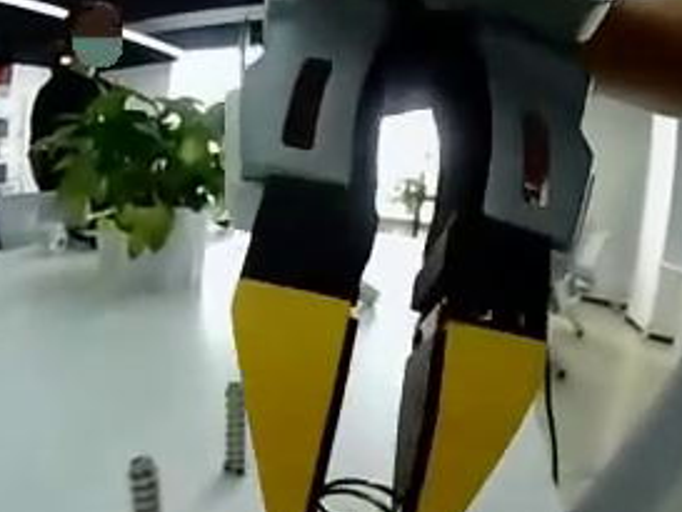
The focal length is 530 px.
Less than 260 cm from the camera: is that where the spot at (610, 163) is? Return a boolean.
false
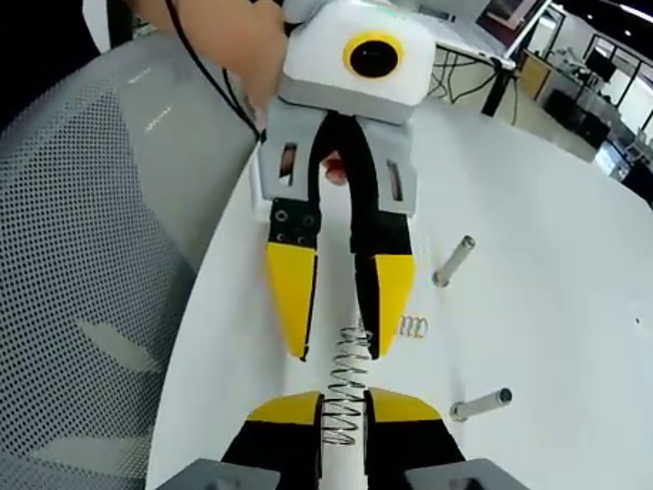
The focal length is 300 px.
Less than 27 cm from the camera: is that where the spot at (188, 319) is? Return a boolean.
true
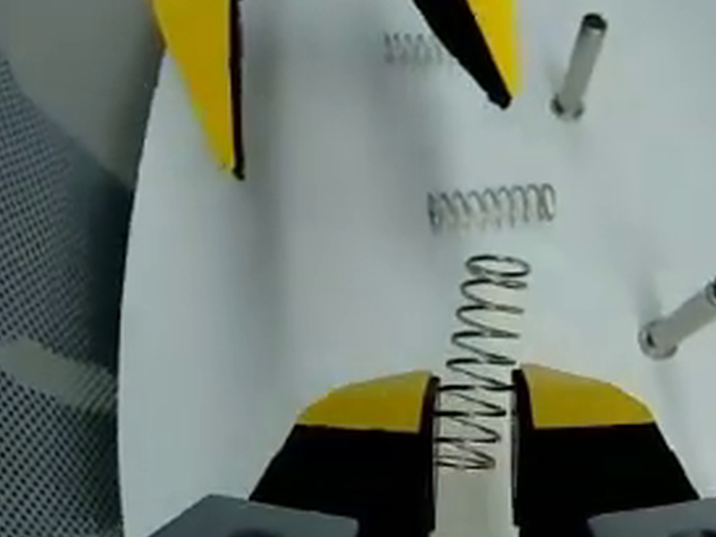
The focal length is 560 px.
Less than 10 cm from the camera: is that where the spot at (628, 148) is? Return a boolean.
false
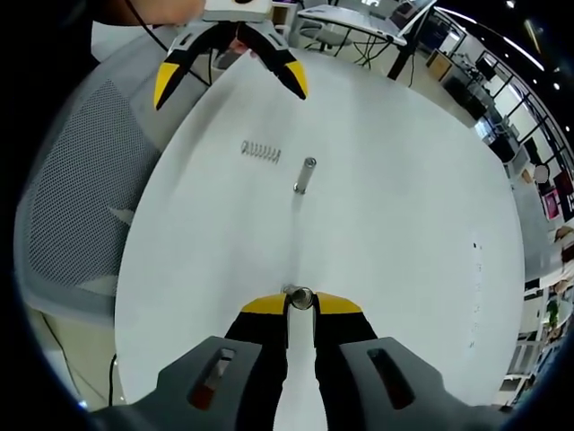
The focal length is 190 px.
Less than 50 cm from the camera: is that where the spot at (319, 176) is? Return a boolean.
true
